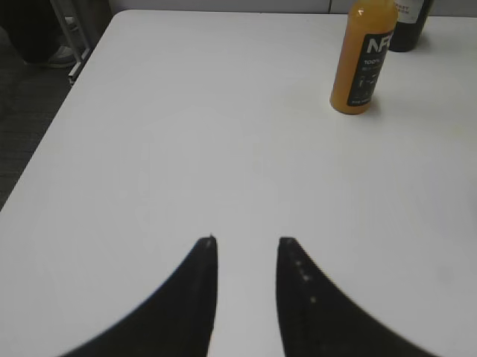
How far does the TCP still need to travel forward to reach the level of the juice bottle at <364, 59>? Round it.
36 centimeters along the approach axis.
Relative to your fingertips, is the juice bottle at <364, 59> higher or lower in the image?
In the image, the juice bottle at <364, 59> appears higher than the fingertips.
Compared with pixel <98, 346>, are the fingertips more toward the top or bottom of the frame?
The fingertips are closer to the top edge than pixel <98, 346>.
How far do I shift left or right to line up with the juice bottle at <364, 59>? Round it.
14 centimeters to the right to line up with the juice bottle at <364, 59>.
